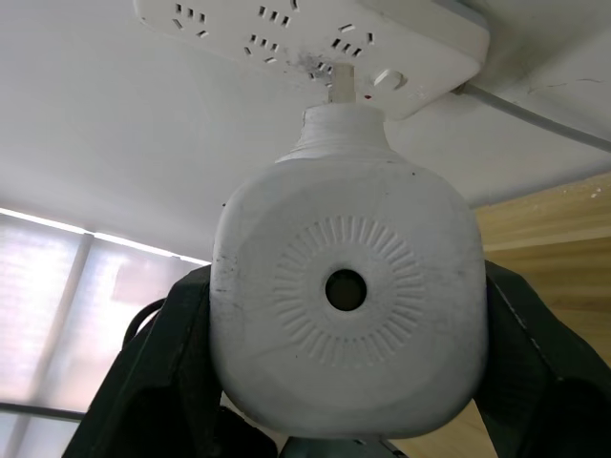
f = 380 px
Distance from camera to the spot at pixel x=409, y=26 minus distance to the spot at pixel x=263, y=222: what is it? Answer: By about 0.101 m.
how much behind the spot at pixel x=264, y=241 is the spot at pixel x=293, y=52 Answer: by 0.133 m
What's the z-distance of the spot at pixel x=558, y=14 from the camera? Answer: 0.189 m from the camera.
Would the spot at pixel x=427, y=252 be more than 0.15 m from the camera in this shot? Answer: No.
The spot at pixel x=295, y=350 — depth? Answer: 0.072 m from the camera.
